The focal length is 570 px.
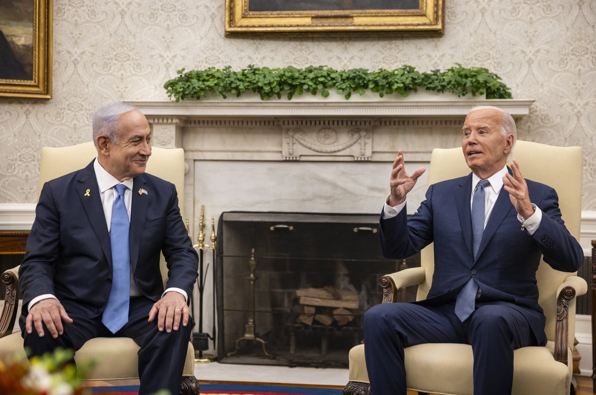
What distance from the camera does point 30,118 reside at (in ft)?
13.4

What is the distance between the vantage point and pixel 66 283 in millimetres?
2193

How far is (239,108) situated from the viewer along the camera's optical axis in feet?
11.9

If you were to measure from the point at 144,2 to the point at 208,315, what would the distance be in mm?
2233

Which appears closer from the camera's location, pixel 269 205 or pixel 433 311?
pixel 433 311

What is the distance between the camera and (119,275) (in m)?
2.21

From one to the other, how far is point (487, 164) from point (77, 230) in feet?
5.37

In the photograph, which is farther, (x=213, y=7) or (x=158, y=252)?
(x=213, y=7)

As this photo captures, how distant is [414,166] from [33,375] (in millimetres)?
3161

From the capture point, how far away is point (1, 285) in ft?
13.6

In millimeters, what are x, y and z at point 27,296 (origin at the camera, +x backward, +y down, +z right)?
(-2035, 351, -962)

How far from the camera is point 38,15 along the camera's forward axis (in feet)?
13.1

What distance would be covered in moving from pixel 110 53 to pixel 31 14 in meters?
0.61

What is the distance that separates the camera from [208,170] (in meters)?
3.90

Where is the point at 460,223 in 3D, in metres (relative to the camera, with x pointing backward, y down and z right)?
(-2.31, 0.10, 0.65)

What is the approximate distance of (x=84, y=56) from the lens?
406 centimetres

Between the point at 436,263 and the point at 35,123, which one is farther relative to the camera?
the point at 35,123

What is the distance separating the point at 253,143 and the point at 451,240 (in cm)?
188

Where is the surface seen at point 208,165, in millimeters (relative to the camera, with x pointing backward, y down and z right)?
(-3902, -217, -607)

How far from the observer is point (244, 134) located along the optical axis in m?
3.85

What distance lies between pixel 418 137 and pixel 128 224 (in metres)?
2.12
